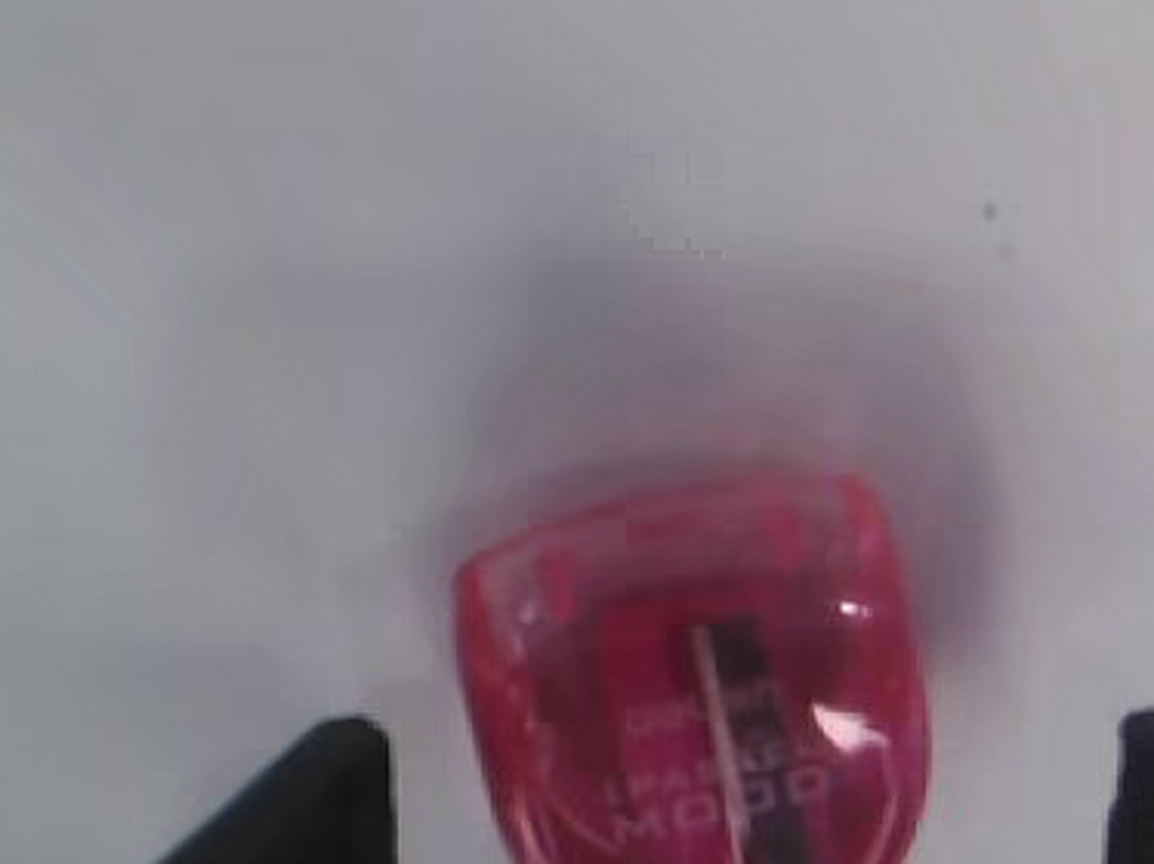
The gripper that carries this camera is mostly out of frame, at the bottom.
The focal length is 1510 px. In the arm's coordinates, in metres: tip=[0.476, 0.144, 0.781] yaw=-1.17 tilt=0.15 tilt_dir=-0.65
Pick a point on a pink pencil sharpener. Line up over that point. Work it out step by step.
Pink pencil sharpener: pixel (686, 754)
Spot straight below the gripper: (756, 819)
Error right in the image ≈ -0.006 m
Error up in the image ≈ 0.006 m
Image right, in the arm's axes = (cos(yaw), sin(yaw)) = (cos(-1.17), sin(-1.17)) = (0.390, -0.921)
Image up, in the arm's axes = (-sin(yaw), cos(yaw)) = (0.921, 0.390)
Move = error right × image right + error up × image up = -0.006 × (0.390, -0.921) + 0.006 × (0.921, 0.390) = (0.003, 0.008) m
Goal = tip + move = (0.476, 0.144) + (0.003, 0.008) = (0.479, 0.152) m
Length of the move = √(0.003² + 0.008²) = 0.009 m
Lined up before moving (within 0.02 m)? 0.009 < 0.02, so yes
